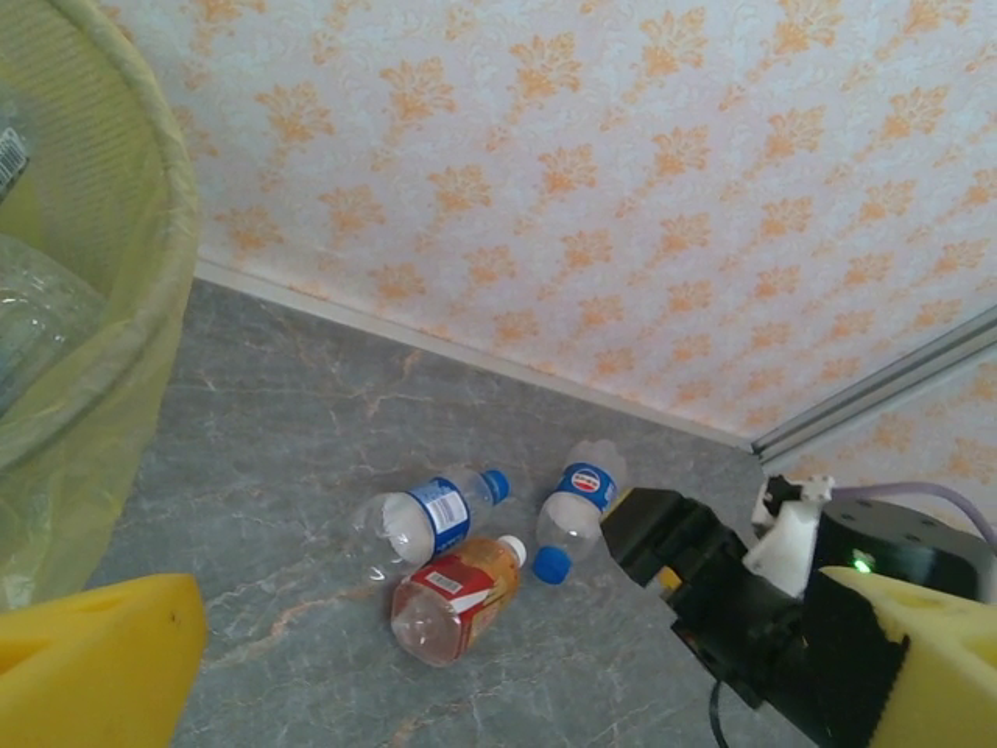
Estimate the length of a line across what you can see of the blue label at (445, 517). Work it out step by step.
Actual size ≈ 5.3 cm
Edges: (430, 480), (456, 544)
Apparent size = √((456 - 430)² + (544 - 480)²) = 69 px
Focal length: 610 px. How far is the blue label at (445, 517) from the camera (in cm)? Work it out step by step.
Distance = focal length × actual size / apparent size = 610 × 5.3 / 69 = 46.9 cm
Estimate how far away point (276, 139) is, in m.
0.474
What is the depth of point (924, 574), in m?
0.266
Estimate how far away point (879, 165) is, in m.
0.538
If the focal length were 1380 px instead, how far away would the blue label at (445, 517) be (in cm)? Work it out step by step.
Distance = focal length × actual size / apparent size = 1380 × 5.3 / 69 = 106.0 cm
